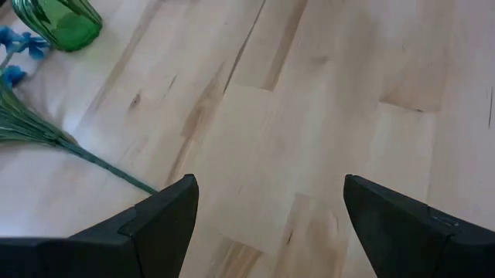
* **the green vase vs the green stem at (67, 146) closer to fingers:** The green stem
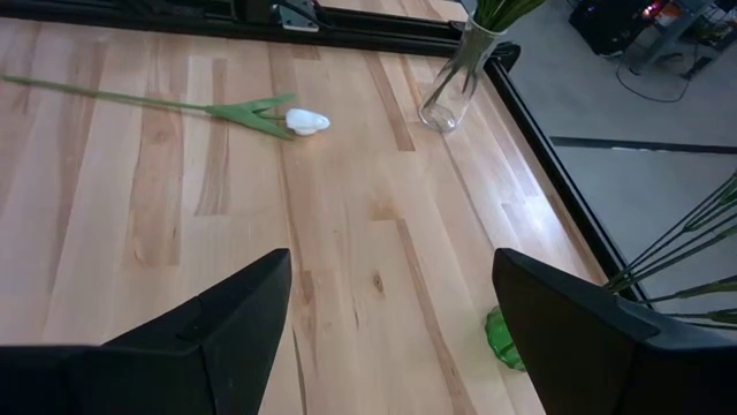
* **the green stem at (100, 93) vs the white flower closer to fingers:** The white flower
